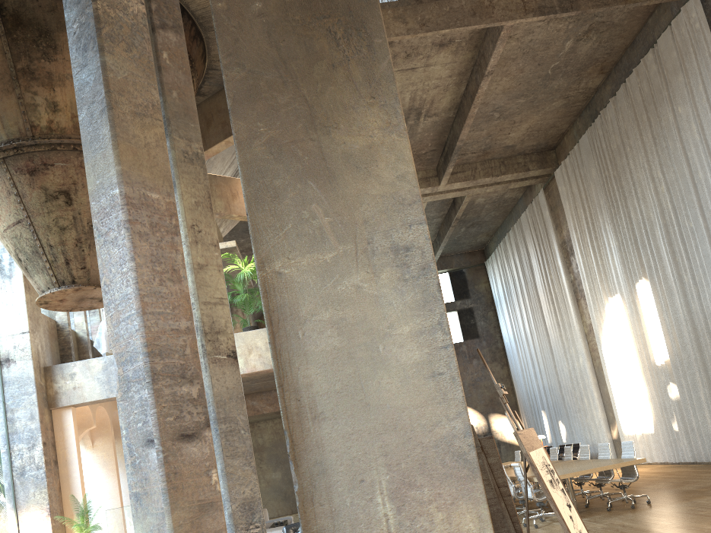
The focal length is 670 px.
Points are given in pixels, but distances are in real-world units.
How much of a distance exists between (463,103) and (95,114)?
44.5ft

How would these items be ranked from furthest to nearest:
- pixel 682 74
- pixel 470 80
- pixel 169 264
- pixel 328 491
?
pixel 470 80
pixel 682 74
pixel 328 491
pixel 169 264

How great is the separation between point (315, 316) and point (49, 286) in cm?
369

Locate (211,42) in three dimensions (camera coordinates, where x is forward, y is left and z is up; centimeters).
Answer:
(780, 159, 245)

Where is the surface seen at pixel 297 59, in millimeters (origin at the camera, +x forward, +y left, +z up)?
(4524, 371, 1319)

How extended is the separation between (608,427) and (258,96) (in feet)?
57.5

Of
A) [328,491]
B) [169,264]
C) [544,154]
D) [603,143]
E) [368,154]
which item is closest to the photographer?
[169,264]

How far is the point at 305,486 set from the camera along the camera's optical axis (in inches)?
147

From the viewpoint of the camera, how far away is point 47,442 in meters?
10.4

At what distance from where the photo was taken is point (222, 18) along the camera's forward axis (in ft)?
15.0

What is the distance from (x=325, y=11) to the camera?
4639 millimetres

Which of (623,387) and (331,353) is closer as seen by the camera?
(331,353)

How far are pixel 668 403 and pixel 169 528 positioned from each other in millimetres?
14918

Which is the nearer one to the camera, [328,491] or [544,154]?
[328,491]

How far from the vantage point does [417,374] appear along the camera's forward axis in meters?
3.95

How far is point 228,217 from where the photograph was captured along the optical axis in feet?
35.5

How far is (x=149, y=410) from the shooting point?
3094 mm

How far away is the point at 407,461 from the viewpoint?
3.80 meters

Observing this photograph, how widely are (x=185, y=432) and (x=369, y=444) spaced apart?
114cm

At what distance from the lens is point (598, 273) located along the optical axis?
59.0 feet

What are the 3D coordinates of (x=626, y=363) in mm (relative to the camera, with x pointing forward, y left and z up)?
(17008, -7001, -2503)

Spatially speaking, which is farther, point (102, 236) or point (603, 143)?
point (603, 143)

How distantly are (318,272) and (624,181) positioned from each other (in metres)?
13.8
